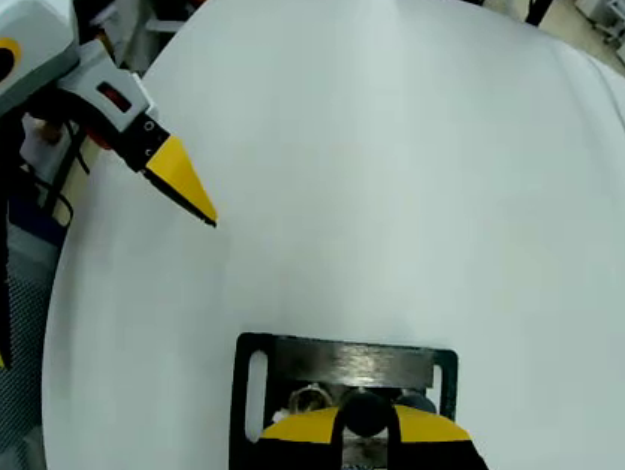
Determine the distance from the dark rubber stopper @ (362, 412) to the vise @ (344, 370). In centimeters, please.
3.0
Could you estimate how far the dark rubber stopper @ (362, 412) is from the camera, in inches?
4.2
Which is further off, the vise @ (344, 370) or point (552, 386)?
point (552, 386)
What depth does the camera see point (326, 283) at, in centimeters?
19.8
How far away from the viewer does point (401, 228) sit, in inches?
8.3
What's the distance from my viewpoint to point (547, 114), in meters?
0.265
